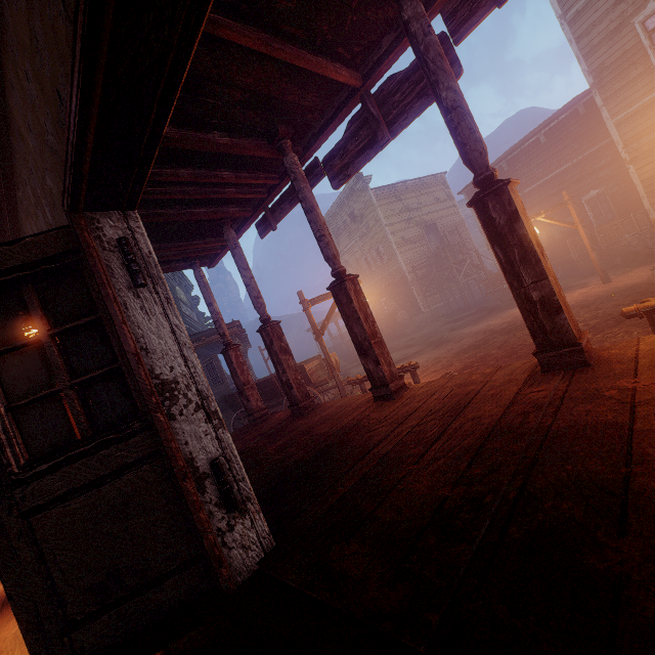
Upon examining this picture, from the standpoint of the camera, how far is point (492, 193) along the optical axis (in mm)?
2768

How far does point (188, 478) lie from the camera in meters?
1.74

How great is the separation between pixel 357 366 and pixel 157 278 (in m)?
15.5

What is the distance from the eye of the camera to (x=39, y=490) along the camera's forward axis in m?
1.68

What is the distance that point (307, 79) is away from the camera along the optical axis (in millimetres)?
3758

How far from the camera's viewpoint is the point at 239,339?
14.1 m

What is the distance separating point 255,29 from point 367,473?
12.6 ft

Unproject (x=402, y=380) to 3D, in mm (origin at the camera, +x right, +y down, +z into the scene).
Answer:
(982, 688, 4273)

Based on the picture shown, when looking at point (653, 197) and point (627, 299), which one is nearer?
point (627, 299)

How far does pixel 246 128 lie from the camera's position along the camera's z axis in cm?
408

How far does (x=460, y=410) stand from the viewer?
280 cm

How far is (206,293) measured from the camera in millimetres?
6934

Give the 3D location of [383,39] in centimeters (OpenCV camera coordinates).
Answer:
(62, -320, 363)

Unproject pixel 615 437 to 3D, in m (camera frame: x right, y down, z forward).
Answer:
(1.43, 0.55, 1.63)

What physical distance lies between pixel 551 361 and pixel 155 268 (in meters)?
3.12

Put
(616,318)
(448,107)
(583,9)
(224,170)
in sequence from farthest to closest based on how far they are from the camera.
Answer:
(583,9) → (616,318) → (224,170) → (448,107)

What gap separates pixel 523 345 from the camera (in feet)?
25.8

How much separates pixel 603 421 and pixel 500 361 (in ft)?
19.8

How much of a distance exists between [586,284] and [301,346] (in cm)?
5523

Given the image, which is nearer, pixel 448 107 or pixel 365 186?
pixel 448 107

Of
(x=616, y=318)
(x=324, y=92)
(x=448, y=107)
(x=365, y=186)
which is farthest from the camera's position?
(x=365, y=186)

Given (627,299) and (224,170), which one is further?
(627,299)

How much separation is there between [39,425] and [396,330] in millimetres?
19245
